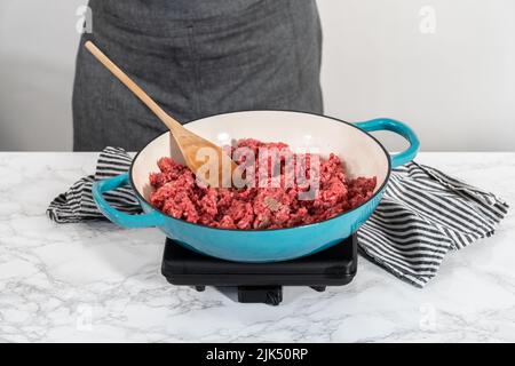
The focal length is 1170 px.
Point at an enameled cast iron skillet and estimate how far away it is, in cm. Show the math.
Pixel: (267, 129)
Edges: (102, 212), (416, 152)
Apparent size = √((416 − 102)² + (212 − 152)²) = 320 px
Real size ≈ 38.7 cm
Depth = focal length × real size / apparent size = 1170 × 38.7 / 320 = 141.5 cm
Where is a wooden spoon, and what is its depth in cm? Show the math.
Pixel: (176, 129)
Edges: (86, 42), (230, 182)
Apparent size = √((230 − 86)² + (182 − 42)²) = 201 px
Real size ≈ 24.7 cm
Depth = focal length × real size / apparent size = 1170 × 24.7 / 201 = 143.8 cm
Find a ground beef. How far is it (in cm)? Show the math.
Pixel: (258, 200)
Edges: (150, 198), (372, 191)
Apparent size = √((372 − 150)² + (198 − 191)²) = 222 px
Real size ≈ 26.2 cm
Depth = focal length × real size / apparent size = 1170 × 26.2 / 222 = 138.1 cm
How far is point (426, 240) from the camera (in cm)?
143.0
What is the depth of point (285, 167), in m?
1.443
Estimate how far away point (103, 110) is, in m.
1.981
